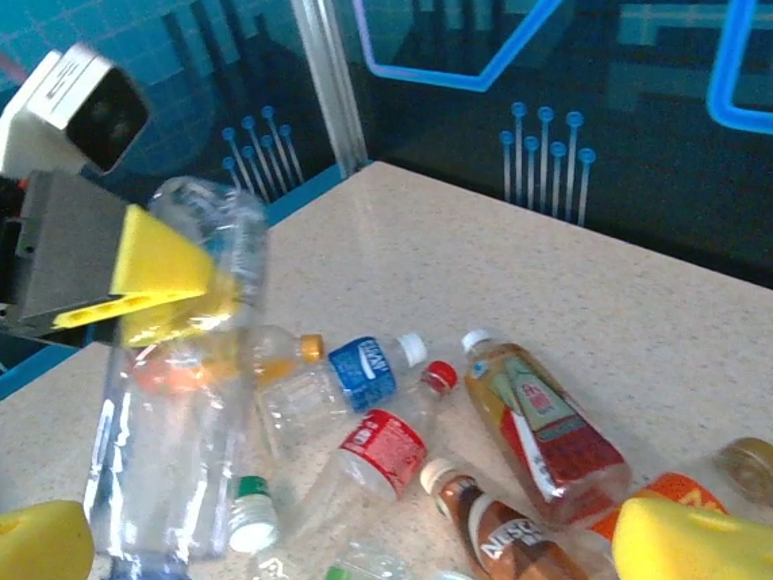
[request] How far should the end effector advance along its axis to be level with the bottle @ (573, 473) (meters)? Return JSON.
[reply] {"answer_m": 0.207}
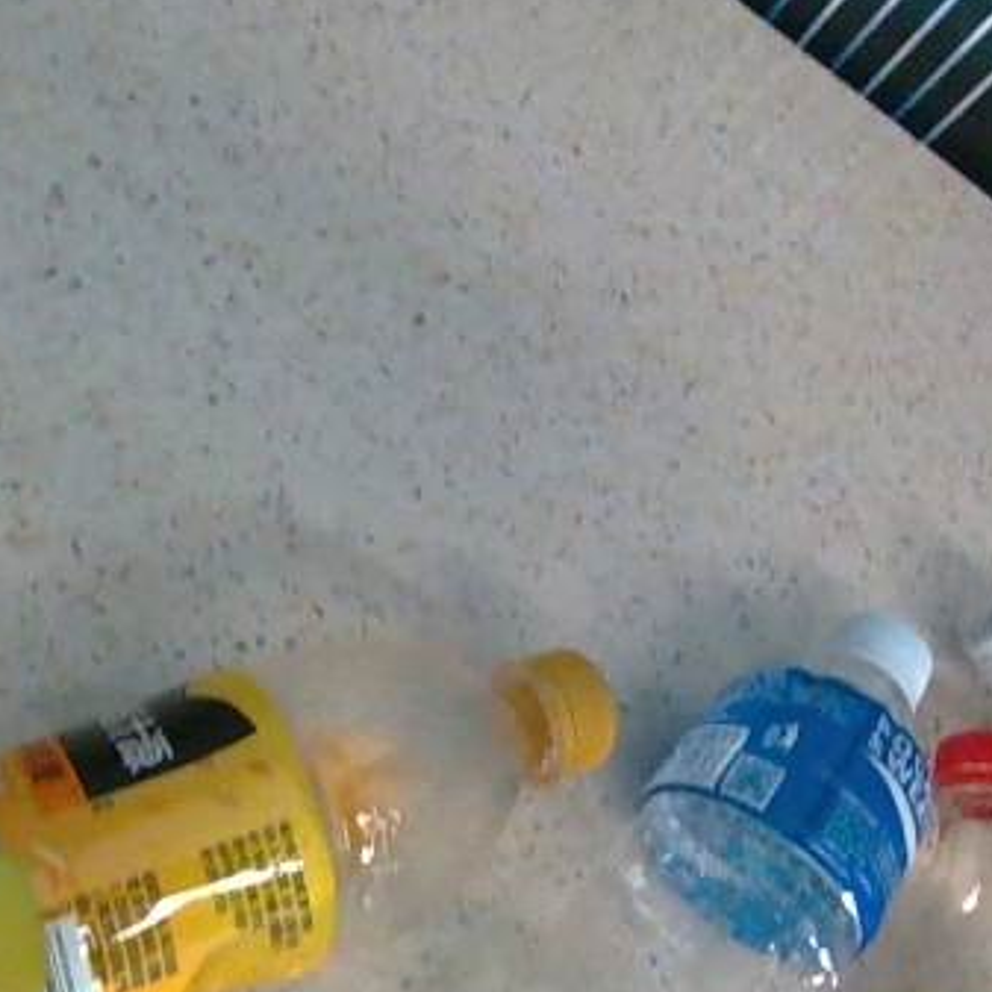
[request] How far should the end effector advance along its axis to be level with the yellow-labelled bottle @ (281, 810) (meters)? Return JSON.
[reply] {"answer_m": 0.090}
